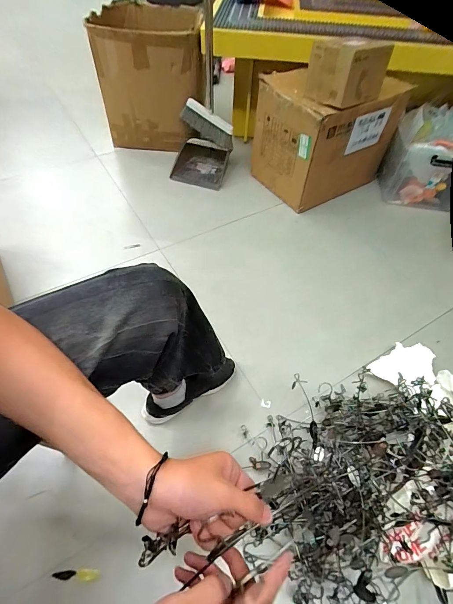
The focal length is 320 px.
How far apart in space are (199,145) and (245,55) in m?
0.433

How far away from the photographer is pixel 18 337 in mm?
325

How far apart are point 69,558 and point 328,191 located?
4.910ft

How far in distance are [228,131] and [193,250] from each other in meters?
0.623

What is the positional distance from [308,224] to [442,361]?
2.365 feet

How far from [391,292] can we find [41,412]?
119.0 centimetres

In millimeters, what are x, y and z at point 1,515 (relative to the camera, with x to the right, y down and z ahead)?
(-520, 495, 740)

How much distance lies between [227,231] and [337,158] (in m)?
0.534

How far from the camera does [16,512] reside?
0.737 meters

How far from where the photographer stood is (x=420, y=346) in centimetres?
98.0

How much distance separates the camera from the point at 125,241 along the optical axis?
4.337 feet

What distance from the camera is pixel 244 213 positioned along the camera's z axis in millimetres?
1387

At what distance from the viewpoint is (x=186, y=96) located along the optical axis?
1472 mm

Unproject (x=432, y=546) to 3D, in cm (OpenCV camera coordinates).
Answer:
(41.7, 49.5, 64.7)

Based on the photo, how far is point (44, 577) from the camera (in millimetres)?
670

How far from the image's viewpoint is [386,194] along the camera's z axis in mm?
1491

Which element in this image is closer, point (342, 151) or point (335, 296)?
point (335, 296)

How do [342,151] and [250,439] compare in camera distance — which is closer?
[250,439]

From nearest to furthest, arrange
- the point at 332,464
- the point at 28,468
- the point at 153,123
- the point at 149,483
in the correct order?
the point at 149,483, the point at 332,464, the point at 28,468, the point at 153,123

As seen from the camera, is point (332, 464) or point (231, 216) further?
point (231, 216)

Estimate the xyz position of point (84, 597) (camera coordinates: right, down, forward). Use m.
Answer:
(-0.290, 0.604, 0.652)

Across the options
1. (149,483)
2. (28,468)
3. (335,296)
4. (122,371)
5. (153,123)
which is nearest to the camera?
(149,483)

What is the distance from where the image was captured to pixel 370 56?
110.7 cm
